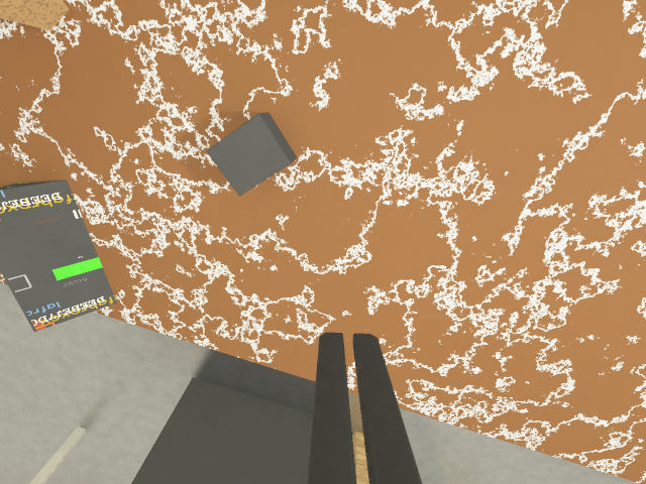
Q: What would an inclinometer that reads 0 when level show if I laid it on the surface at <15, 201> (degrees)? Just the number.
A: 42
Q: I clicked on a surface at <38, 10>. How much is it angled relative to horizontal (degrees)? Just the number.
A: 90
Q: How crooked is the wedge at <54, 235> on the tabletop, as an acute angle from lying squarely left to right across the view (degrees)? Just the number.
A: 85
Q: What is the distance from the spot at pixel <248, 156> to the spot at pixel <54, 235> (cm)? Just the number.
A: 23.7
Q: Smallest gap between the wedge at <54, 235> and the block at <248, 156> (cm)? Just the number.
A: 17.1
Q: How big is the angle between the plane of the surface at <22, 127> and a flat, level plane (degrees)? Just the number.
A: 0
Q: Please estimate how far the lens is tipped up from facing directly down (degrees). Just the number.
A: 24
